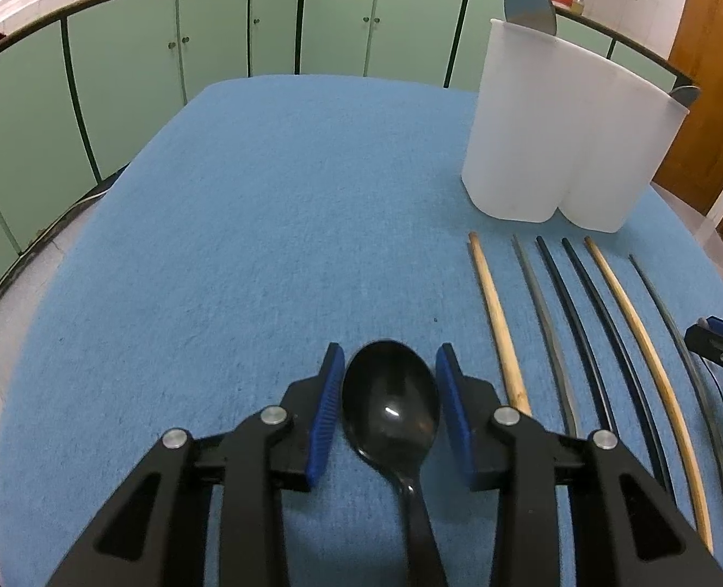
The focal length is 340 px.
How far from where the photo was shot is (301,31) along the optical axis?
5.013ft

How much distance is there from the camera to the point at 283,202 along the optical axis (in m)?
0.195

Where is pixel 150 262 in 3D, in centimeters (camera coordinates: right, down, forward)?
(-11.7, -1.5, 15.9)

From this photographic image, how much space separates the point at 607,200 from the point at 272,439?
0.822 feet

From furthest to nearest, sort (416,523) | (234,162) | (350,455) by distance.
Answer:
(234,162) → (350,455) → (416,523)

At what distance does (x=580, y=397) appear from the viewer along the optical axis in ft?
0.410

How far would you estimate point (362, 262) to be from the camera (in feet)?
0.552

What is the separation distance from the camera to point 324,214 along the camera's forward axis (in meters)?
0.190

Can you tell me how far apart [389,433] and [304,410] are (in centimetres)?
3.4

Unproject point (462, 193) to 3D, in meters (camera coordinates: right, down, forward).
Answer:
(0.069, -0.069, 0.217)

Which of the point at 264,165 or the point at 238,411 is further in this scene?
the point at 264,165

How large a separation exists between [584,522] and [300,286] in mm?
143

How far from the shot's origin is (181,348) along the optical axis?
0.428 ft

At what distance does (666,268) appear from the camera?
0.627 ft

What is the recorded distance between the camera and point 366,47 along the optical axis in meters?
1.475

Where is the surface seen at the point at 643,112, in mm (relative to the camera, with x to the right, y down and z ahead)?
(174, -112, 129)

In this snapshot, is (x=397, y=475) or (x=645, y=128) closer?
(x=397, y=475)

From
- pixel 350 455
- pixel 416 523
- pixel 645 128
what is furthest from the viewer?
pixel 645 128

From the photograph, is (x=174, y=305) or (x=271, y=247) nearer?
(x=174, y=305)

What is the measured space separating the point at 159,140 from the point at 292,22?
6.145ft

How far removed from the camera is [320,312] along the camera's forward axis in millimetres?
148

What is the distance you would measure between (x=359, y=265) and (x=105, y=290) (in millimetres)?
143

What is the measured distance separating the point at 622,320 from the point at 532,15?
0.591ft
